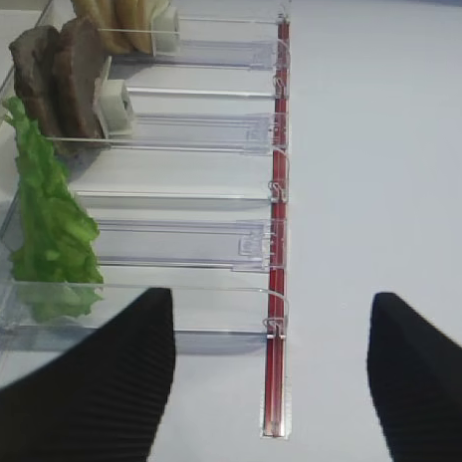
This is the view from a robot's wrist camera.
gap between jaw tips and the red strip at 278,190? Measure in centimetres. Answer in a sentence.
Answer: It's 25 cm.
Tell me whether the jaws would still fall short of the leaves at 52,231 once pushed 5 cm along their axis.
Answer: yep
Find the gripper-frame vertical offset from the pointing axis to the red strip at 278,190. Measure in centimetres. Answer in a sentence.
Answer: Go 5 cm down.
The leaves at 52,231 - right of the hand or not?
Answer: nope
